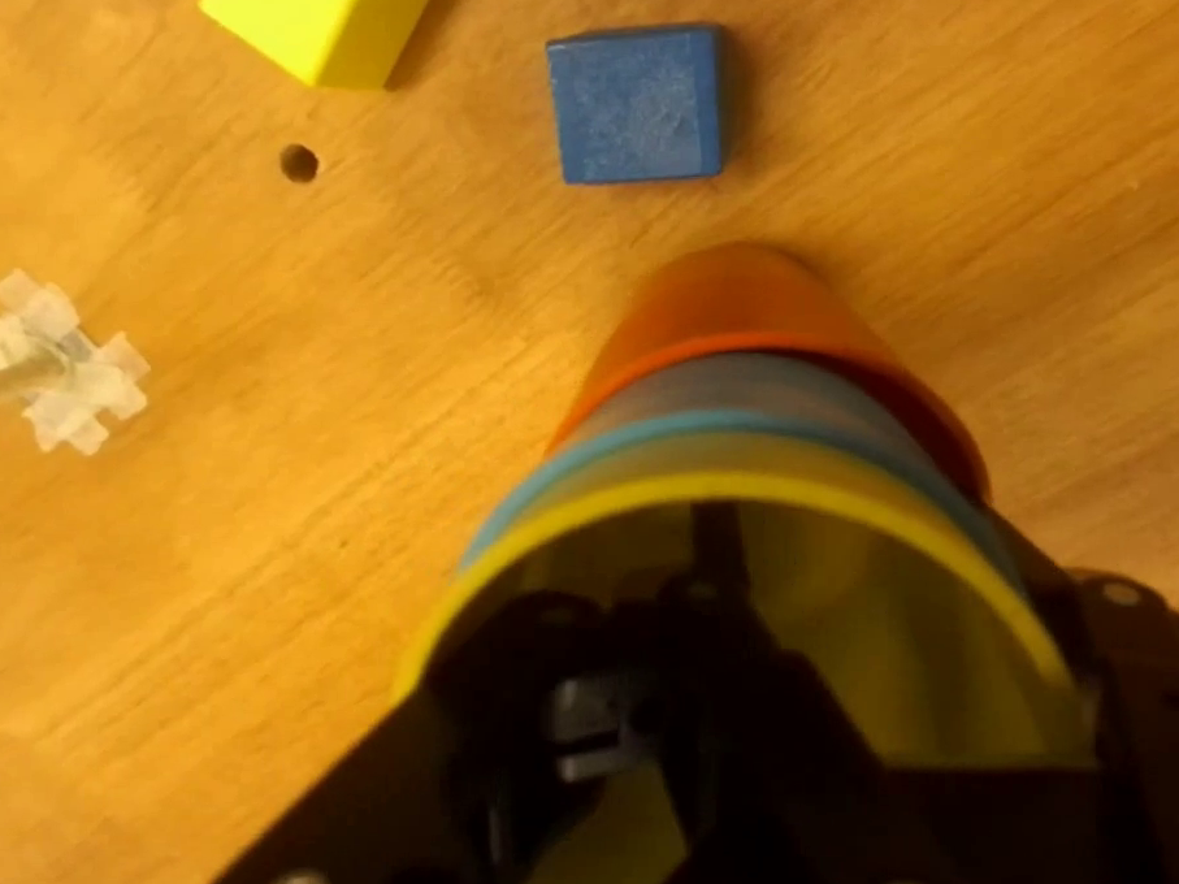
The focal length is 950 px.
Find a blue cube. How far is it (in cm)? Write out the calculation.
Position in the image: (638, 104)
Edge pixels: (554, 111), (721, 99)
Size in the image = sqrt((721 - 554)**2 + (111 - 99)**2) = 167 px
True size ~ 3.5 cm
Distance = focal length * true size / size in the image = 950 * 3.5 / 167 = 19.9 cm
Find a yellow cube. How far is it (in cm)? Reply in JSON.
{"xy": [329, 16], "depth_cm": 19.4}
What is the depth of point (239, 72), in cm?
23.1
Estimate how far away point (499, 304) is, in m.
0.247
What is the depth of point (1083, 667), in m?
0.107
